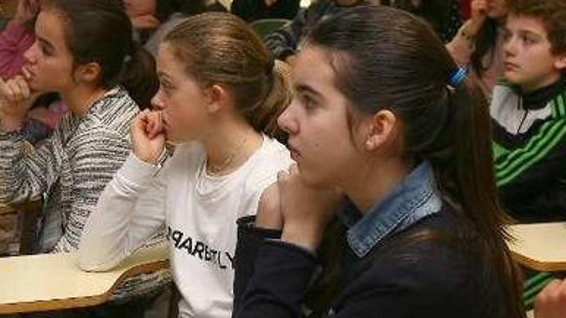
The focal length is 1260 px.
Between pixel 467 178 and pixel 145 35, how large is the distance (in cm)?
322

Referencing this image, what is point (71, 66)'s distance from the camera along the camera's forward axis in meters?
2.84

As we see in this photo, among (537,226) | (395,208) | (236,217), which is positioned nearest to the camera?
(395,208)

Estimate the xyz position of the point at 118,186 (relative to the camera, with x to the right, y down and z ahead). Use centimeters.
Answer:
(-33, 6, 249)

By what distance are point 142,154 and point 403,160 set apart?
33.3 inches

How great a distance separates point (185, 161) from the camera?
2462mm

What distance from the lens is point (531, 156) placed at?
305 cm

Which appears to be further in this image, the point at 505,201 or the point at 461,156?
the point at 505,201

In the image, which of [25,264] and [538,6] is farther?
[538,6]

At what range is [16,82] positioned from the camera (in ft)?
9.57

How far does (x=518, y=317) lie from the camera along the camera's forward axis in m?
1.69

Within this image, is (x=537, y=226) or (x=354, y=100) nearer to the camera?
(x=354, y=100)

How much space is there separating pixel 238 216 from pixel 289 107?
1.78 feet

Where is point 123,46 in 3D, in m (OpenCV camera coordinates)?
(-0.37, -0.26, 2.90)

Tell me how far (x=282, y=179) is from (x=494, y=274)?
0.36 metres

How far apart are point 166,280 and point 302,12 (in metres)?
3.99

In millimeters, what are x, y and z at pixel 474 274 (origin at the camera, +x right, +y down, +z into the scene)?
(247, 150, 1625)

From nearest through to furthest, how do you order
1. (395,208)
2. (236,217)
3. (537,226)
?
1. (395,208)
2. (236,217)
3. (537,226)

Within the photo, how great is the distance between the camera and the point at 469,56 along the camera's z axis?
5062 mm

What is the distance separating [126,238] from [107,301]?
0.16m

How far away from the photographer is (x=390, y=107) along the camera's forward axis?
5.69 ft

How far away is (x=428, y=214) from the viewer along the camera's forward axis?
1.68m

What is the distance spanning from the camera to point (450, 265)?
1609 mm
